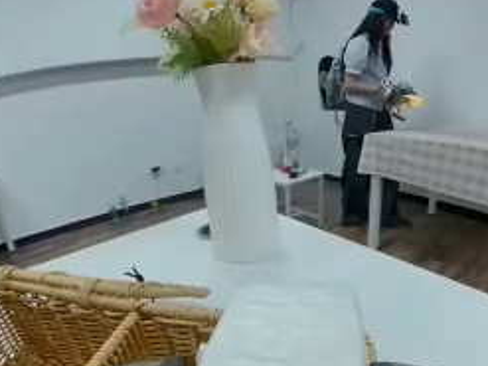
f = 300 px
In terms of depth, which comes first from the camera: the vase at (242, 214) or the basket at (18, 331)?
basket
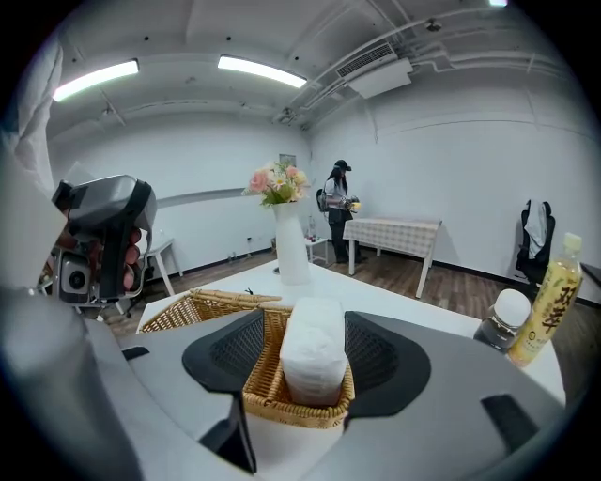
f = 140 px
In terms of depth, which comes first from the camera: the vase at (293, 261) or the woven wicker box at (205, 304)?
woven wicker box
